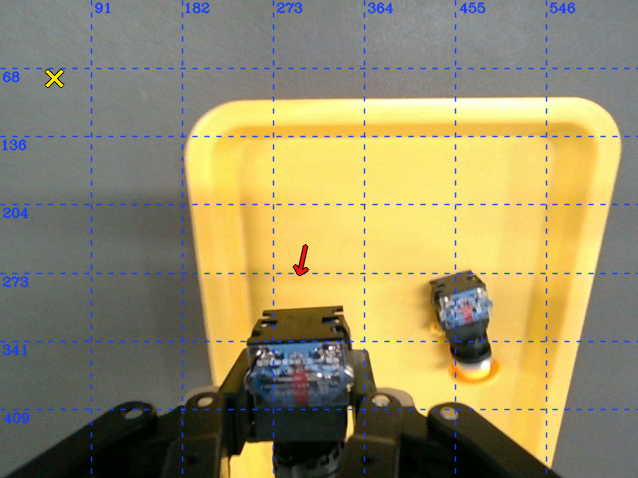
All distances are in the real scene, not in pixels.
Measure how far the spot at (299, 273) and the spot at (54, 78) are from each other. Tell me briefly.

Approximately 205 millimeters.

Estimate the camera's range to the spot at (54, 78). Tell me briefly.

Maybe 245 millimeters.

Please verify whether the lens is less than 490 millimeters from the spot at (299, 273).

Yes

